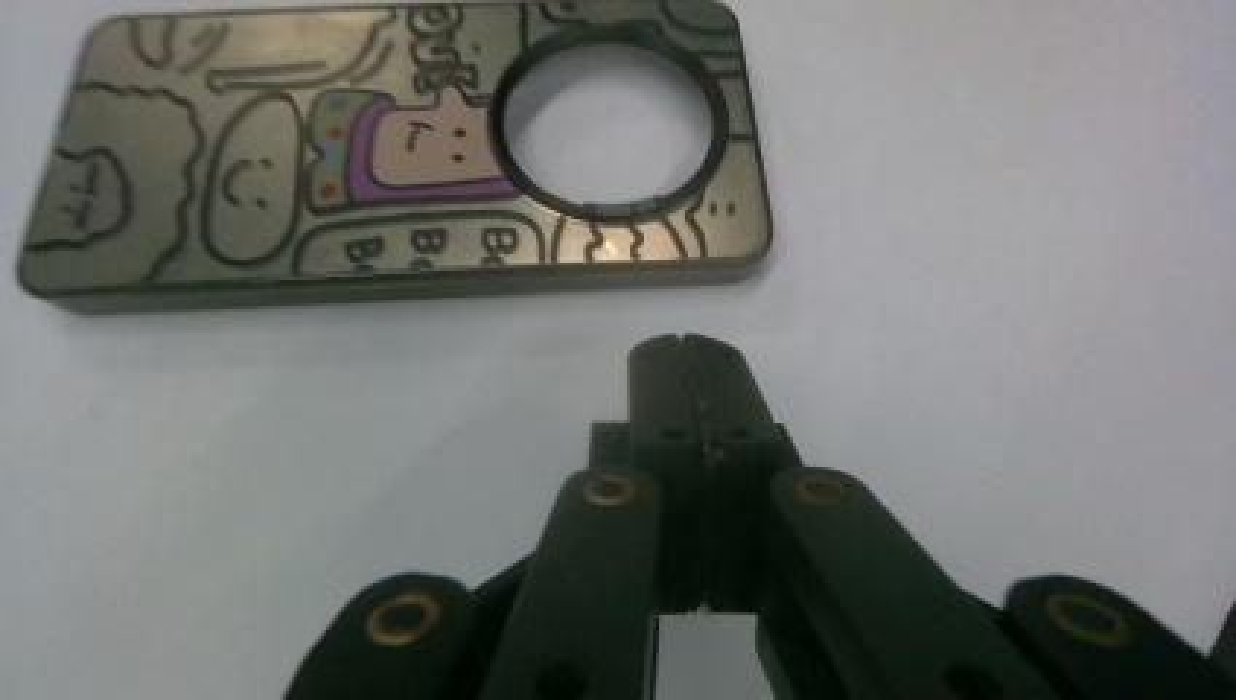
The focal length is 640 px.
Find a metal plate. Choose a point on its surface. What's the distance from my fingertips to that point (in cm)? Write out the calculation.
Where the fingertips would meet: pixel (672, 392), depth ≈ 11.4 cm
Metal plate: pixel (246, 188), depth ≈ 14.5 cm
Forward = object depth − fingertip depth = 14.5 − 11.4 = 3.1 cm
Right of the fingertips ≈ -9.5 cm
Down from the fingertips ≈ -4.5 cm
Total distance = √(forward² + right² + down²) = √(3.1² + (-9.5)² + (-4.5)²) = 11.0 cm
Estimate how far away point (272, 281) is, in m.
0.138
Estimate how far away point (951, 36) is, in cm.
17.6
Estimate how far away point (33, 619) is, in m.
0.125
